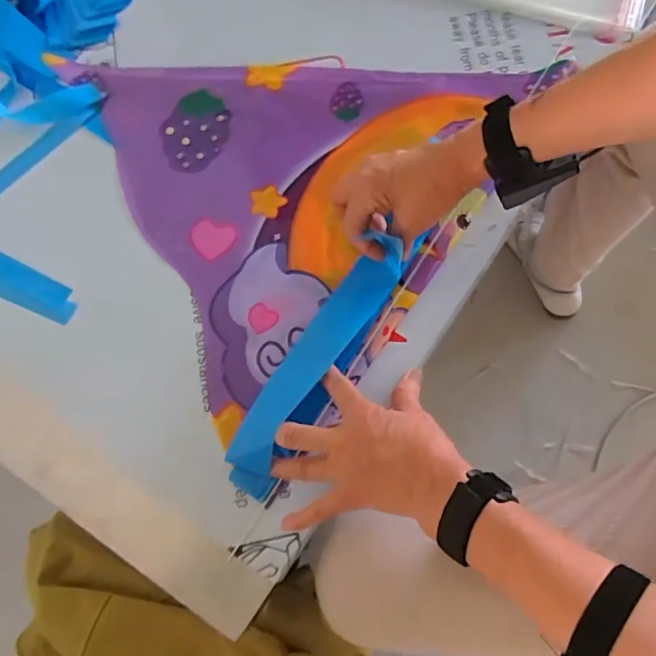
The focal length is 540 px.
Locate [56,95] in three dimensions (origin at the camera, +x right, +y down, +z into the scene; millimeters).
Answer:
(-269, -242, 642)

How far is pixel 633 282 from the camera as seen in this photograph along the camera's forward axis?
0.895m

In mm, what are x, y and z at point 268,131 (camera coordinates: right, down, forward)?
(-52, -204, 593)

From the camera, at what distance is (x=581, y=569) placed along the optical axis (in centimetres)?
30.2

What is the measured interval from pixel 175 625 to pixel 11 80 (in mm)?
582

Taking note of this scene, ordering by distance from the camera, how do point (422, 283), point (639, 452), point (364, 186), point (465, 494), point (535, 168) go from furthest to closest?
1. point (639, 452)
2. point (422, 283)
3. point (364, 186)
4. point (535, 168)
5. point (465, 494)

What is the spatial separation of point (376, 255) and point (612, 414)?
0.599 meters

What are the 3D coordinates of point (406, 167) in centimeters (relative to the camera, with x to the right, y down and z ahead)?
(6.7, -12.7, 42.8)

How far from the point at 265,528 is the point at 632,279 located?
774mm

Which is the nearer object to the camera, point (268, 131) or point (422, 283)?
point (422, 283)

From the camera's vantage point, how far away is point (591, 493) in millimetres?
408

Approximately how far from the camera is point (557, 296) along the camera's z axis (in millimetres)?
849

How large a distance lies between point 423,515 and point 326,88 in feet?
1.444

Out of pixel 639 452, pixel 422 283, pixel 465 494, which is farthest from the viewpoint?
pixel 639 452

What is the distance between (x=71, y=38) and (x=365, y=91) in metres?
0.335

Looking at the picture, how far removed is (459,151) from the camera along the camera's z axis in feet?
1.326

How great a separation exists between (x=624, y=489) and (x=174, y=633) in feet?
1.388

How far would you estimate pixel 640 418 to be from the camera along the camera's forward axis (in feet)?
2.707

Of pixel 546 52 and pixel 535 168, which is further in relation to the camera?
pixel 546 52

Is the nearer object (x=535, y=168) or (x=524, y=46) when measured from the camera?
(x=535, y=168)

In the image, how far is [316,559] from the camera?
520 mm

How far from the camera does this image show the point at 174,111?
604 mm

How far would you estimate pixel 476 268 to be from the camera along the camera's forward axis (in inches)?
20.50
